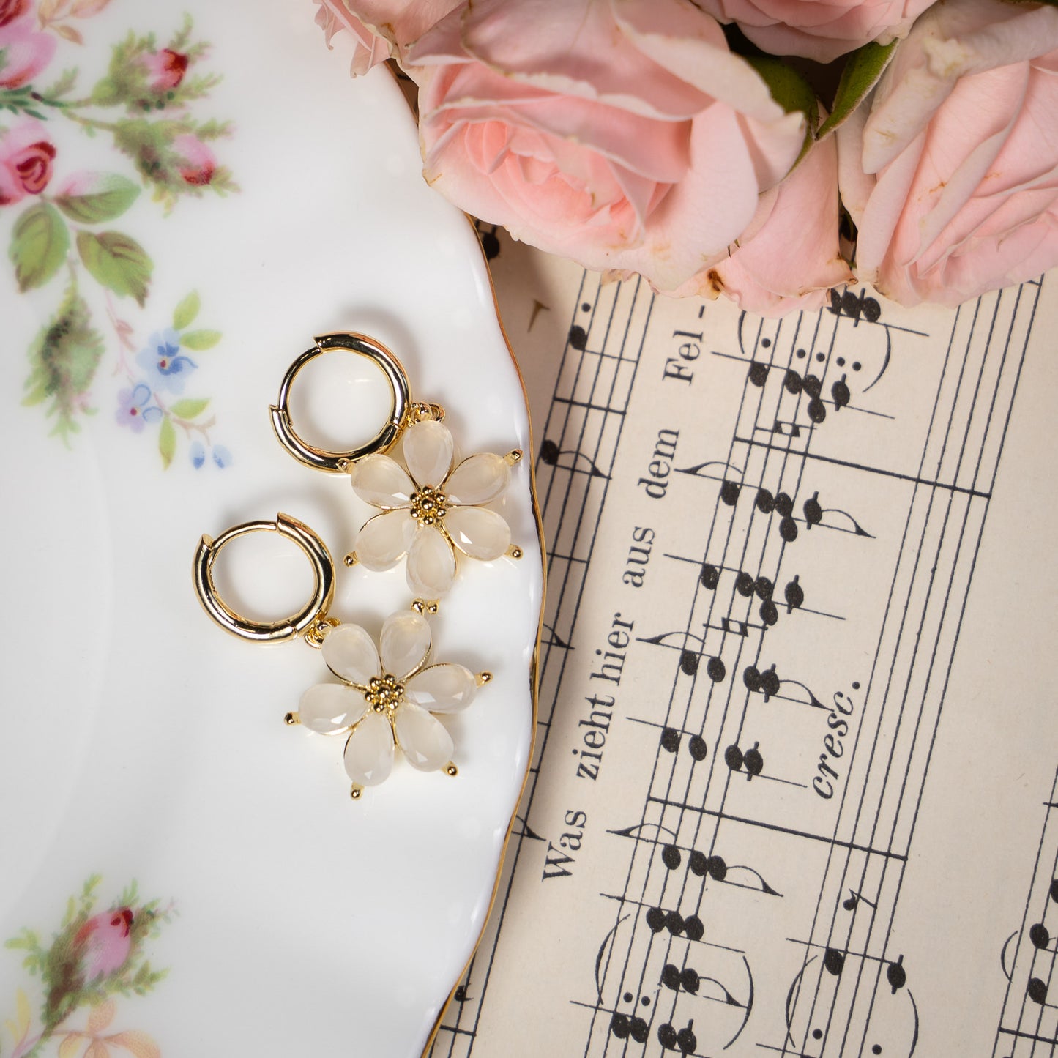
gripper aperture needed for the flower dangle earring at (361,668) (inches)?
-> 0.6 inches
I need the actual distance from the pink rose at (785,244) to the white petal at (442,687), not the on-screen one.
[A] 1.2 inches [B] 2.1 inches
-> [B]
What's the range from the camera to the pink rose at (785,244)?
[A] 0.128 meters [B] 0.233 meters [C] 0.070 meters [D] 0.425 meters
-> [A]
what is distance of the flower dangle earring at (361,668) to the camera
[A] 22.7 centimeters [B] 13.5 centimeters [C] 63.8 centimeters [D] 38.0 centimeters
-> [B]
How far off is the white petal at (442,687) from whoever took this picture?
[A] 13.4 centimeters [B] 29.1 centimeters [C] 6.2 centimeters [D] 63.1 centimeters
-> [A]
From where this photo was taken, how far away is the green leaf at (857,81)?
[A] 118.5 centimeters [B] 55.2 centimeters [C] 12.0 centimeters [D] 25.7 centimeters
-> [C]
